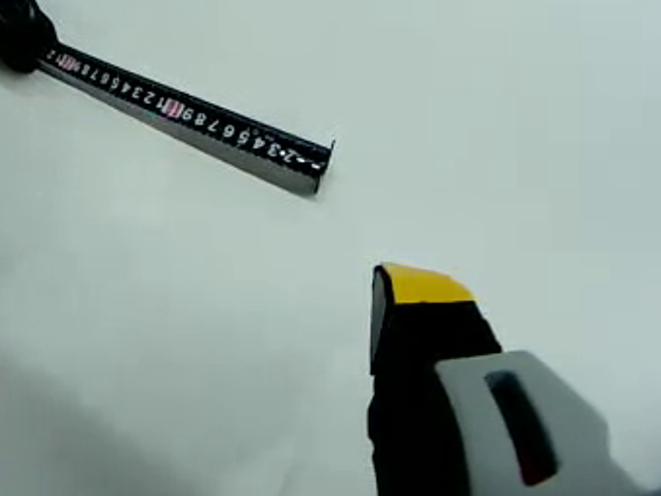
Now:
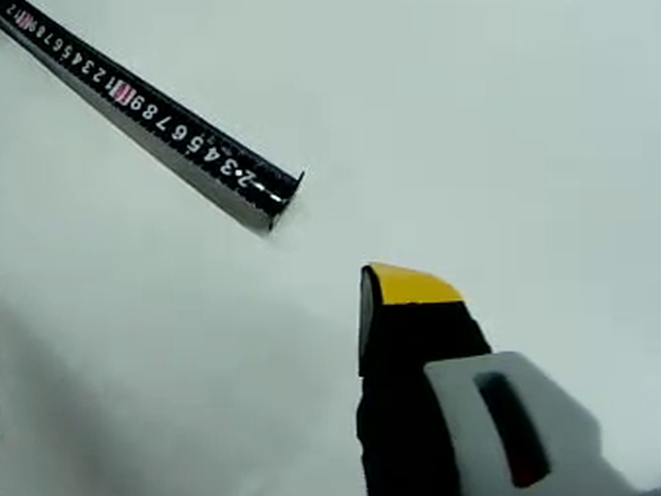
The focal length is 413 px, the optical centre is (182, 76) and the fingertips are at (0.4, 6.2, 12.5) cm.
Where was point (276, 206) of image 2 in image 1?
[317, 172]
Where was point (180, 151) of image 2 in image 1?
[232, 145]
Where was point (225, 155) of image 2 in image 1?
[269, 141]
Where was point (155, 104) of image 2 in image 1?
[203, 112]
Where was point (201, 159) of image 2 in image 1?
[251, 148]
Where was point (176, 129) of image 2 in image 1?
[225, 129]
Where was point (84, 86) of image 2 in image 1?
[138, 109]
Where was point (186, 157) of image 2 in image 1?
[238, 148]
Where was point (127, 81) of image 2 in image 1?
[175, 98]
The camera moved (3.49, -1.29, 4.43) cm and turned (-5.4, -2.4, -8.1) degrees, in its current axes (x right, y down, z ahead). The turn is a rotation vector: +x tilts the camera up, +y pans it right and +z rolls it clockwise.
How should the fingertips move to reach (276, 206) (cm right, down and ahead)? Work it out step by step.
In image 1: (317, 172)
Lens distortion: small
Without the rotation = (317, 172) rotated by (5.4, 2.4, 8.1) degrees = (321, 152)
Disparity in y = 152 - 206 = -54 px
Pixels from centre = 152 - 76 = 76 px
Depth = (focal length * move down - pixels from centre * move ahead) / disparity = (413 * (-1.29) - 76 * 4.43) / (-54) = (-532.77 - 336.68) / (-54) = -869.45 / (-54) = 16.1 cm
Right of the camera ≈ 3.9 cm
Down from the camera ≈ 5.3 cm
From the fingertips = (right, down, depth) - fingertips = (3.9, 5.3, 16.1) - (0.4, 6.2, 12.5) = (3.5, -0.9, 3.6) cm
Is that point where the fingertips would close? no
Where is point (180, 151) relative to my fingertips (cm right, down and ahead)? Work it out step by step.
In image 1: (232, 145)
Lens distortion: small
Without the rotation = (232, 145) rotated by (5.4, 2.4, 8.1) degrees = (241, 113)
Disparity in x = 241 - 180 = 61 px
Pixels from centre = 241 - 182 = 59 px
Depth = (focal length * move right - pixels from centre * move ahead) / disparity = (413 * 3.49 - 59 * 4.43) / 61 = (1441.37 - 261.37) / 61 = 1180 / 61 = 19.3 cm
Right of the camera = (x - centre x) * depth / focal length = (180 - 182) * 19.3 / 413 = -0.1 cm
Down from the camera = (y - centre y) * depth / focal length = (151 - 76) * 19.3 / 413 = 3.5 cm
From the fingertips = (right, down, depth) - fingertips = (-0.1, 3.5, 19.3) - (0.4, 6.2, 12.5) = (-0.5, -2.7, 6.8) cm
Is that point where the fingertips would close? no
